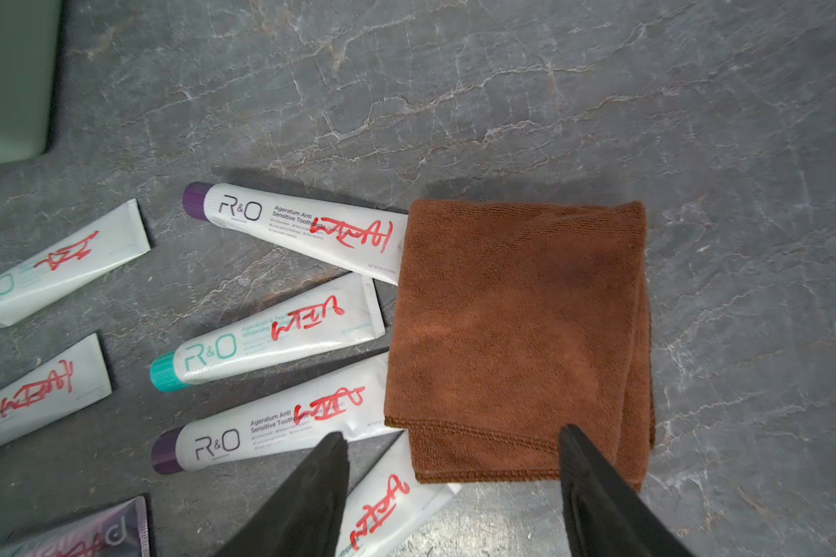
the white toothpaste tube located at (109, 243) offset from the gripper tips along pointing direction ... 17.8 cm
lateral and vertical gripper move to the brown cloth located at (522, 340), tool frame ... 4.2 cm to the right / 2.8 cm down
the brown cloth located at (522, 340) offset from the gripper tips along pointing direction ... 9.5 cm
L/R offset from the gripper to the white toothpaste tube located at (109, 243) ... 27.8 cm to the left
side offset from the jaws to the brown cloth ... 4.2 cm to the right
